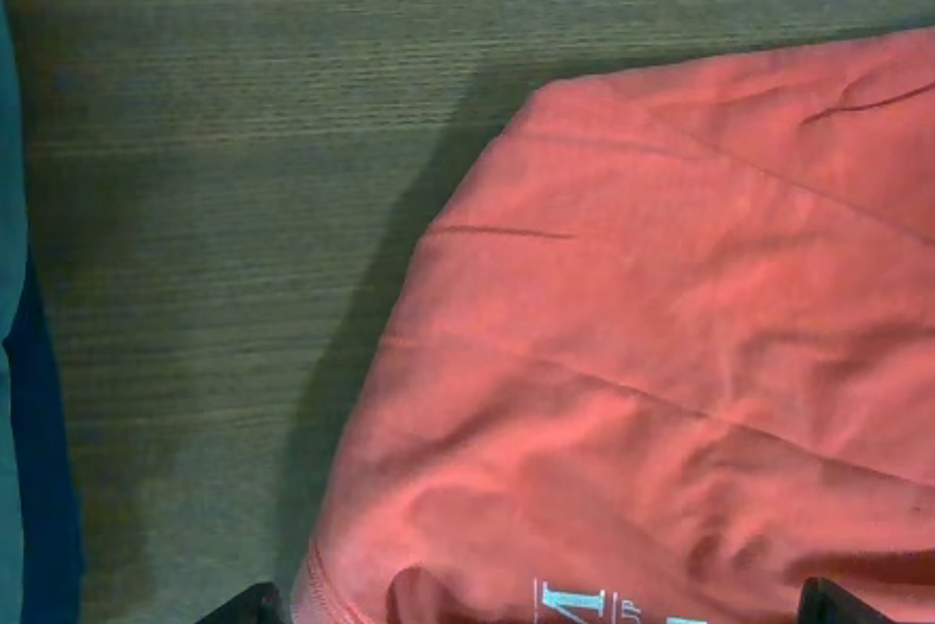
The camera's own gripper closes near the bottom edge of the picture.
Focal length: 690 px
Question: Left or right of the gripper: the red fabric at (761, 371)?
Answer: Right

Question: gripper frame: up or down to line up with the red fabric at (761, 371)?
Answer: Down

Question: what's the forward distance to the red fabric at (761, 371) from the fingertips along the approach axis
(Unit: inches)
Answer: 6.6 inches

